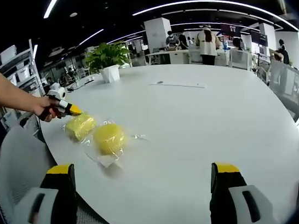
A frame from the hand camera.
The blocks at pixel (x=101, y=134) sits 255 mm from the camera.
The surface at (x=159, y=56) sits 3980 mm from the camera.
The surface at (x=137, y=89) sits 594 mm from the camera.
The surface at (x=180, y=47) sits 3621 mm from the camera.
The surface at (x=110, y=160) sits 220 mm from the camera.
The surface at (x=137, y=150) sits 251 mm from the camera.
